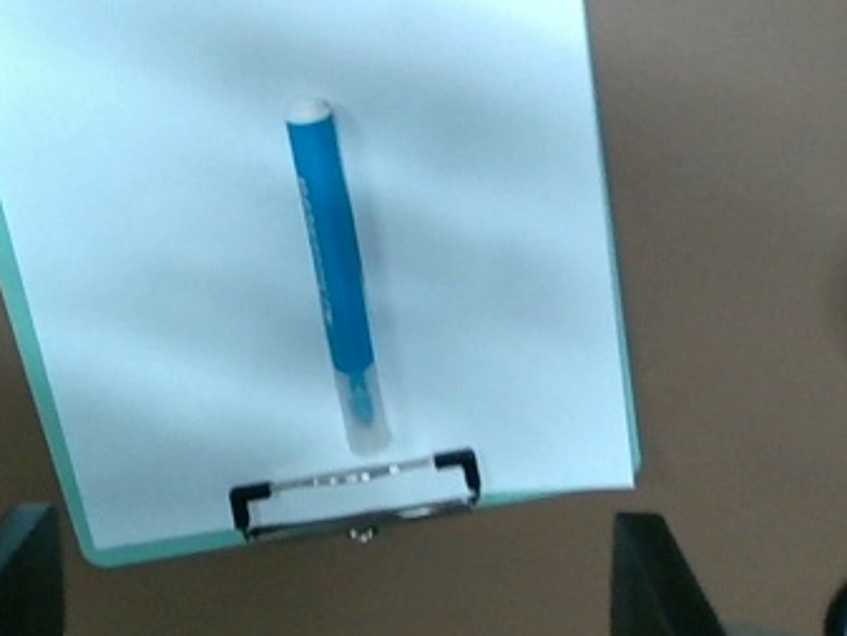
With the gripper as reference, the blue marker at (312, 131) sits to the left.
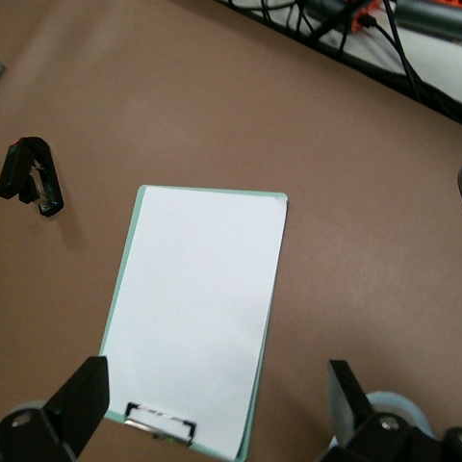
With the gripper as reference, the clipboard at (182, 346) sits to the left.
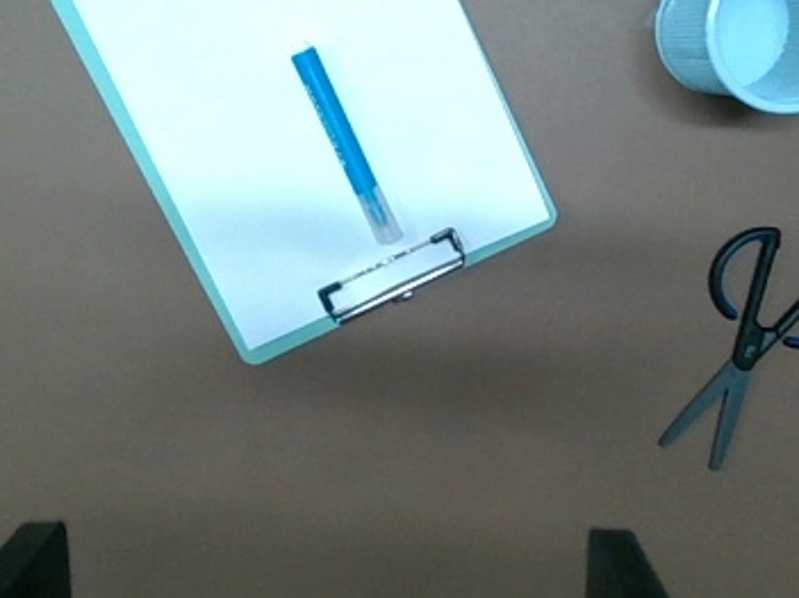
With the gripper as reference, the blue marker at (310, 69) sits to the left.
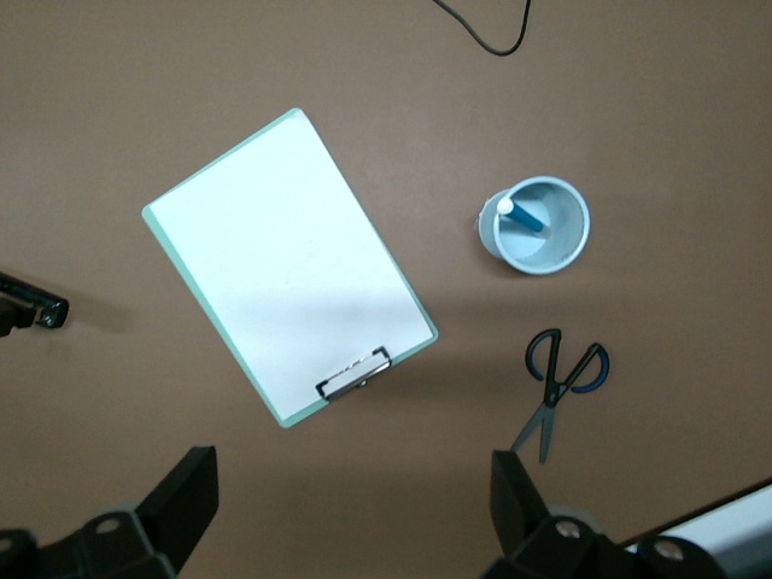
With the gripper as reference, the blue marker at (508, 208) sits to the right.
